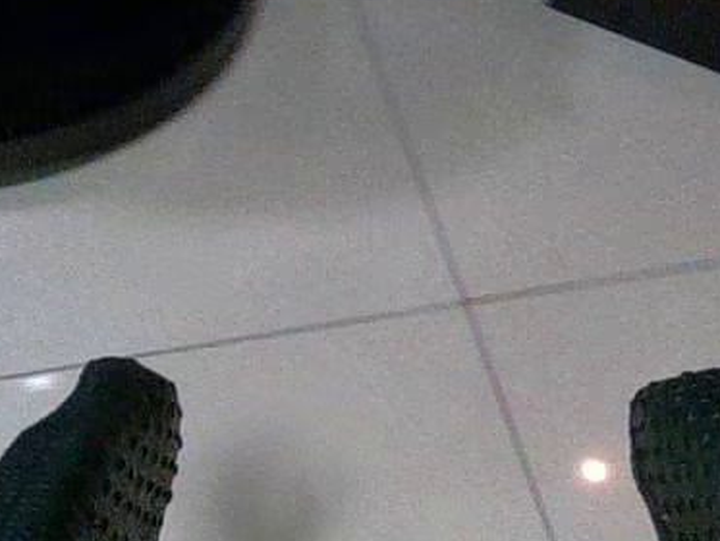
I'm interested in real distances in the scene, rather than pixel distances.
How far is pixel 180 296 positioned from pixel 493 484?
363mm

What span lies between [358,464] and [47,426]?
0.68 m

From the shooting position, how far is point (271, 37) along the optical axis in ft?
3.18

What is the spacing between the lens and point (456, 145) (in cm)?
94.0

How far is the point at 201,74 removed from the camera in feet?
2.99

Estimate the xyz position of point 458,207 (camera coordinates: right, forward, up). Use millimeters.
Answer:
(112, 901, 70)

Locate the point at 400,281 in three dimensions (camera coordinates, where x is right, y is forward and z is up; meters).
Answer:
(0.043, 0.845, -0.012)

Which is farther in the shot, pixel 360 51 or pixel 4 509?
pixel 360 51

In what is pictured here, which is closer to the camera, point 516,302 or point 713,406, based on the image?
point 713,406

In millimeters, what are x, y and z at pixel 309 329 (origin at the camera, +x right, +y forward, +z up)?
(-51, 798, -61)

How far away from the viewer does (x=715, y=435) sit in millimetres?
82

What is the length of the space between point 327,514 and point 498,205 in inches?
16.15

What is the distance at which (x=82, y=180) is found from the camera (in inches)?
33.15

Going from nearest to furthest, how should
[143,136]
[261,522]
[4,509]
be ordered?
[4,509], [261,522], [143,136]

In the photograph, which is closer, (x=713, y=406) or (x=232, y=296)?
(x=713, y=406)

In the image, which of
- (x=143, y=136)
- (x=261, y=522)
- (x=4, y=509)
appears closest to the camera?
(x=4, y=509)

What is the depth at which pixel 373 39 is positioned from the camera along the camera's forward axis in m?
0.99

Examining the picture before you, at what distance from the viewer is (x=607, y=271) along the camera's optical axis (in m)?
0.89

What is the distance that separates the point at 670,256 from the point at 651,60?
11.69 inches

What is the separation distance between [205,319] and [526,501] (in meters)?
0.36

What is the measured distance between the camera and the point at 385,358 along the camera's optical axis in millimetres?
795

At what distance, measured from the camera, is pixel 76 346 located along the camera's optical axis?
2.434 ft

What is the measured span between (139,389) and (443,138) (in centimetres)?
88.0
